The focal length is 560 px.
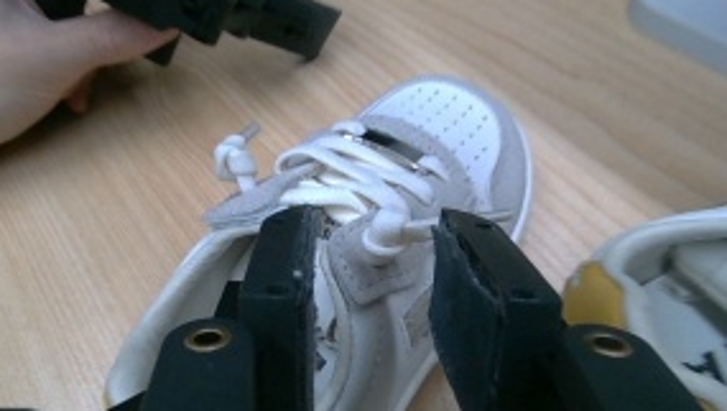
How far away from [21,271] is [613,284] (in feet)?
0.684

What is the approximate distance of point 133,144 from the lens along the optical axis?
0.792ft

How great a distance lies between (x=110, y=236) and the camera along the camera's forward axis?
21.3cm

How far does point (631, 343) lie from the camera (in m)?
0.072

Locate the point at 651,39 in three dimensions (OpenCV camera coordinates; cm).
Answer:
(12.3, -7.1, 24.7)

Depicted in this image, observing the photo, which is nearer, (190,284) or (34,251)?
(190,284)

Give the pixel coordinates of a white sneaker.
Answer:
(391, 169)

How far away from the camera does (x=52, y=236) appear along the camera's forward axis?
215mm

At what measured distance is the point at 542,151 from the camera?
0.217 metres

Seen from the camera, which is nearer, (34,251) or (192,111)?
(34,251)

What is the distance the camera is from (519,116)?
0.228m

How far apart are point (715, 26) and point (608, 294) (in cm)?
19.9

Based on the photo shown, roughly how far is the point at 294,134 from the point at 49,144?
115mm

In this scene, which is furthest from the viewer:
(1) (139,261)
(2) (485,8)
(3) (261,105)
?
(2) (485,8)

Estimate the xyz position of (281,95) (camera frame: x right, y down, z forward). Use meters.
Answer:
(-0.037, -0.049, 0.250)

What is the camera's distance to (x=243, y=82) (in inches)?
10.12

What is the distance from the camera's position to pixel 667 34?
242mm

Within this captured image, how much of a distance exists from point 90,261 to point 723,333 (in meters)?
0.205
